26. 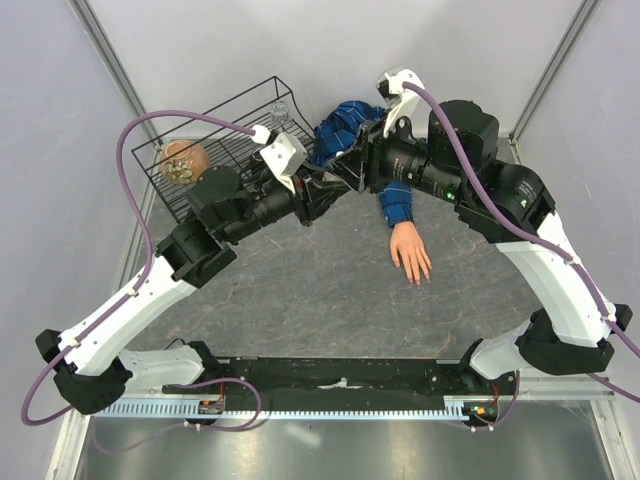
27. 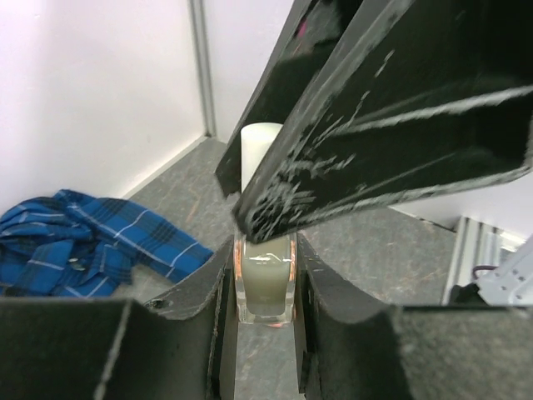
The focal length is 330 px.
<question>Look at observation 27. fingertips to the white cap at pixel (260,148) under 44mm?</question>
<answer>no</answer>
